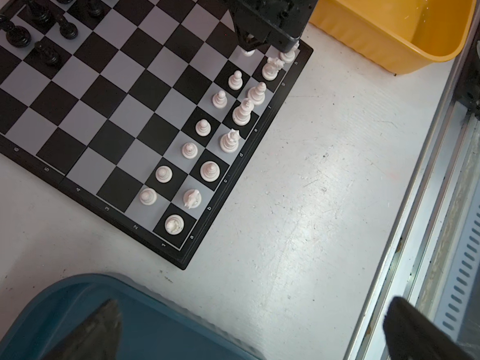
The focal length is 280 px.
- I want a half-size crop that includes the part of the yellow tray located at (x=398, y=12). Which half do I discard, right or left?
= left
- If the camera turned toward the black-and-grey checked chessboard located at (x=91, y=120) and badly overshot, from which edge of the view would the black-and-grey checked chessboard located at (x=91, y=120) leave, right or left?
= right
